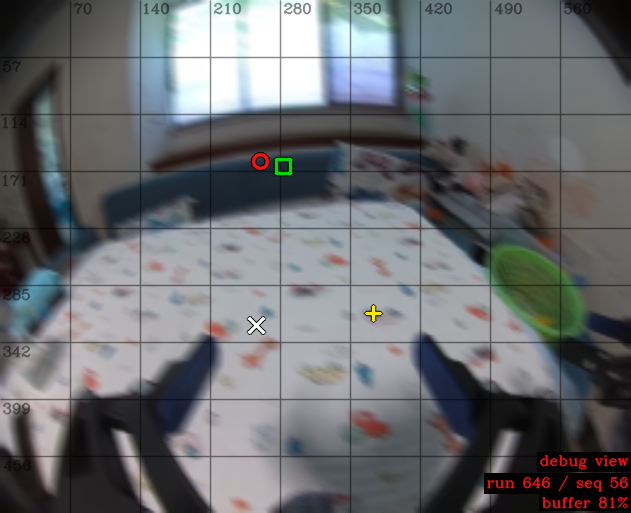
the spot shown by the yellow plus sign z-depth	31.7 centimetres
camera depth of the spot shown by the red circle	122.6 centimetres
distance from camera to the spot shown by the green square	124.9 centimetres
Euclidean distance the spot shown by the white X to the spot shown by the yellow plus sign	15.6 centimetres
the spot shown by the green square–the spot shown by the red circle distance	13.5 centimetres
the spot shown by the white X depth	30.9 centimetres
